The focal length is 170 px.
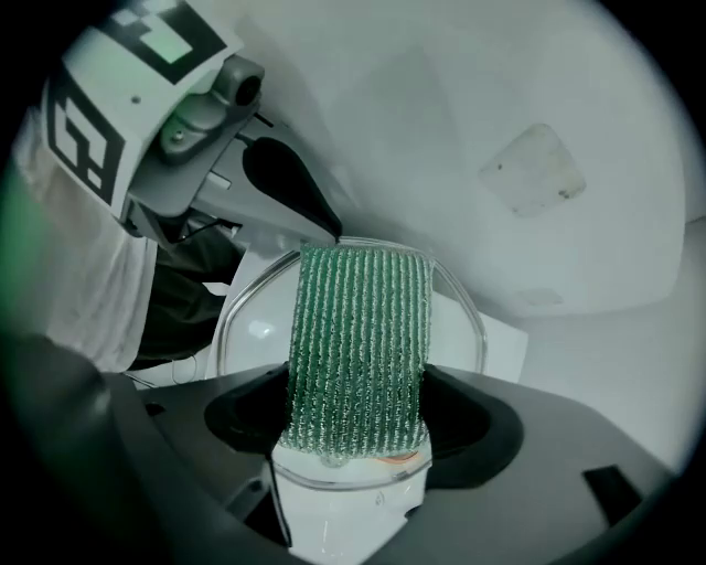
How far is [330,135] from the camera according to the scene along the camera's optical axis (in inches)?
4.07

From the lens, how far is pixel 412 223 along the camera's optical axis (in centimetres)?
16.3

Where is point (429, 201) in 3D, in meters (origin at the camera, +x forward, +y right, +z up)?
(0.128, 0.064, 0.070)

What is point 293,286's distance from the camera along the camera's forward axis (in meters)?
0.159

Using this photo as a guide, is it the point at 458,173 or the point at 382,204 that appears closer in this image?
the point at 458,173

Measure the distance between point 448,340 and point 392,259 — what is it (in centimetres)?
14.6

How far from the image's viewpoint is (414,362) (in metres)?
0.076

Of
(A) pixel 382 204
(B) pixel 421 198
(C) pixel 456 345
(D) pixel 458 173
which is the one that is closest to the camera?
(D) pixel 458 173

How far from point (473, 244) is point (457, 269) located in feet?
0.189

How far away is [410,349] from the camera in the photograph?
0.078 metres

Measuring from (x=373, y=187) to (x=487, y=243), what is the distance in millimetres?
122

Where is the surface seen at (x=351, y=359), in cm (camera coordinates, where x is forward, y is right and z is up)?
(7.7, -0.2, -3.7)

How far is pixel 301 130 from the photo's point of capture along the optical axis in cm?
10.5

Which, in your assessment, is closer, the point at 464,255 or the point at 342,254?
the point at 342,254

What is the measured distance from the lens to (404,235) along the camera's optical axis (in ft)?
0.609

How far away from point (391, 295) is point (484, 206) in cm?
10.7

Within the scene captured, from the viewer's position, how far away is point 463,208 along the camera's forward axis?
116mm
